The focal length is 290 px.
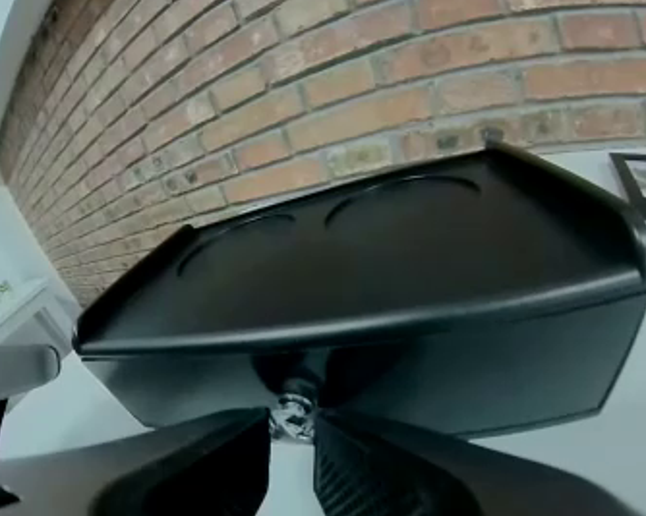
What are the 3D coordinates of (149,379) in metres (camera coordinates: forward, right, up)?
(0.122, -0.084, -0.060)

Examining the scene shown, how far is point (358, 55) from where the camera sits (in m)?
0.36

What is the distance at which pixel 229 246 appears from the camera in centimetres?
16.7

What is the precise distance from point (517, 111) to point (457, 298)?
0.38 m

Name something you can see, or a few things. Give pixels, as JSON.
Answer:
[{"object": "knob", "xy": [293, 410]}]

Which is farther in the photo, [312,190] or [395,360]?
[312,190]

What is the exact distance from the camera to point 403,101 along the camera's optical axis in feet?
1.24

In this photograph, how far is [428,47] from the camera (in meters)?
0.33

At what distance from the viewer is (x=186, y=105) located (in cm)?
49.3

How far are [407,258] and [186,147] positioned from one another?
0.58 meters

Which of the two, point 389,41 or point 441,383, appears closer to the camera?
point 441,383

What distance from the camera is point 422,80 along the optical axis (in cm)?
35.5

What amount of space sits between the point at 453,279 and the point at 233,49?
507mm

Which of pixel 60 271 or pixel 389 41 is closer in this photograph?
pixel 389 41

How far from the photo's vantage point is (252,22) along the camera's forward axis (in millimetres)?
377

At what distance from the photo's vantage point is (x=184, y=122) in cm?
51.5

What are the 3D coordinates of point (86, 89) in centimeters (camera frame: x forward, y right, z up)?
(54.9, -59.3, 44.0)

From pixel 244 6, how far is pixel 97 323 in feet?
1.61
